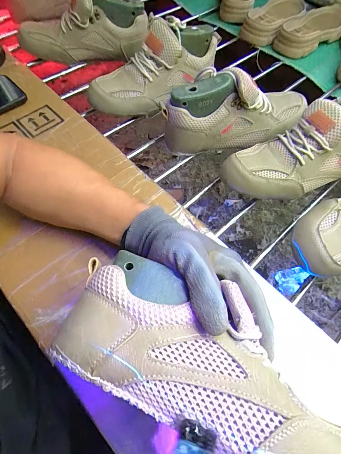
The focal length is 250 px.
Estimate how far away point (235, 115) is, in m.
0.393
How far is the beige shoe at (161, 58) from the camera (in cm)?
47.6
